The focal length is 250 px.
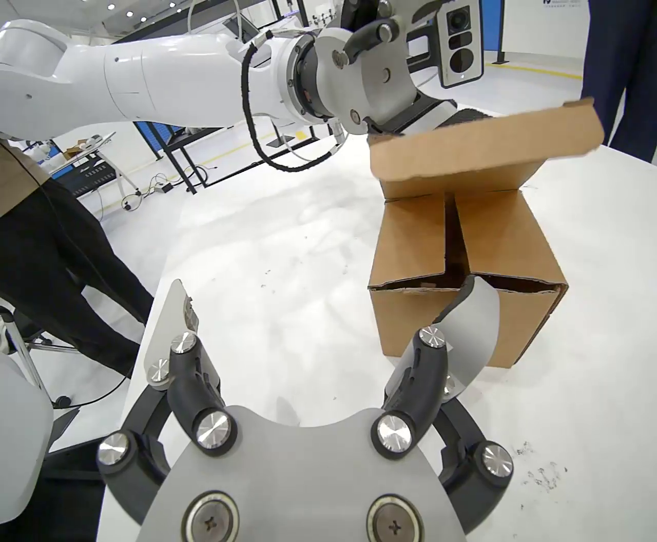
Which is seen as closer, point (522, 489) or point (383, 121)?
point (522, 489)

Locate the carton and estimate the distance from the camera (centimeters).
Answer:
(418, 318), 13.8 centimeters

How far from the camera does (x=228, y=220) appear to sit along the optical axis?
406 mm

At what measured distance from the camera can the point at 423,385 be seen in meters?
0.07

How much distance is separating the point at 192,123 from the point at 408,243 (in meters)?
0.29

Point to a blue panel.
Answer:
(490, 24)

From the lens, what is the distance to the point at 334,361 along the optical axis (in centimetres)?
19.2

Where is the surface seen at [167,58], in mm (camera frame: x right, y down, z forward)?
(-135, -211, 232)

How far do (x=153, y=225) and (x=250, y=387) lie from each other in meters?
2.47

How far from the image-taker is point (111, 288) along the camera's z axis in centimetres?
82.7

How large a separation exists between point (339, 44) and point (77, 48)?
0.32 meters

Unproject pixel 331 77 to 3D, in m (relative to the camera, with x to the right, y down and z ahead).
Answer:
(0.018, -0.135, 0.164)

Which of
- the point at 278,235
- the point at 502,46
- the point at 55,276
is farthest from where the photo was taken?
the point at 502,46

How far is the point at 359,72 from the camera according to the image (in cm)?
14.4

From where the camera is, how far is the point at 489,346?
0.07 m

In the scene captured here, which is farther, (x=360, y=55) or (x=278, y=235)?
(x=278, y=235)

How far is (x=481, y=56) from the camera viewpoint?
0.572 ft

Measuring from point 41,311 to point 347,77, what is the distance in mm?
869

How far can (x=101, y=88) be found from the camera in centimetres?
25.8
